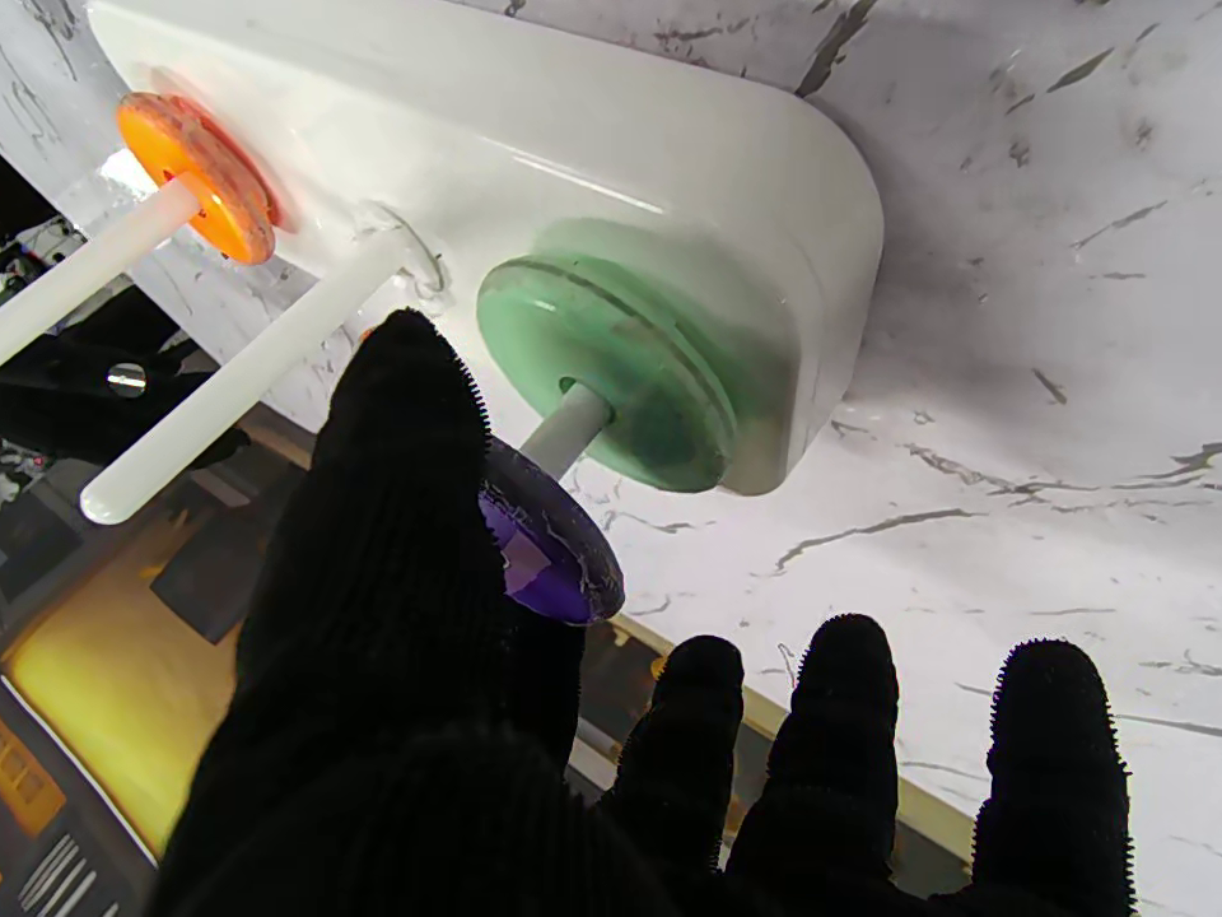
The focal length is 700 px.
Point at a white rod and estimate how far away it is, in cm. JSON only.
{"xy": [231, 392], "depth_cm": 15.2}
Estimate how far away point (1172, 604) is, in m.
0.154
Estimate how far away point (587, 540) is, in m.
0.124
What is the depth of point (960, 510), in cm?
17.5
